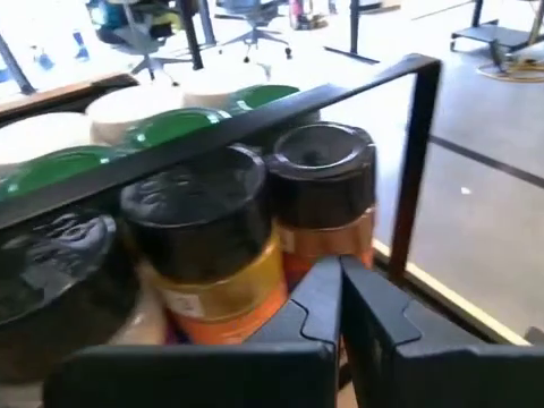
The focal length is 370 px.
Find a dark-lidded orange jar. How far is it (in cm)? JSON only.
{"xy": [196, 211], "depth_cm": 10.6}
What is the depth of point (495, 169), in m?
1.716
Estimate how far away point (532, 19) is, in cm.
292.8
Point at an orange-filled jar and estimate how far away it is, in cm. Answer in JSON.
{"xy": [322, 160], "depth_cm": 13.2}
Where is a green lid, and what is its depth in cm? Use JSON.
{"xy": [173, 124], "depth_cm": 15.1}
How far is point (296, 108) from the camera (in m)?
0.118
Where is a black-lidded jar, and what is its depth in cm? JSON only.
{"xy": [37, 287], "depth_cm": 8.9}
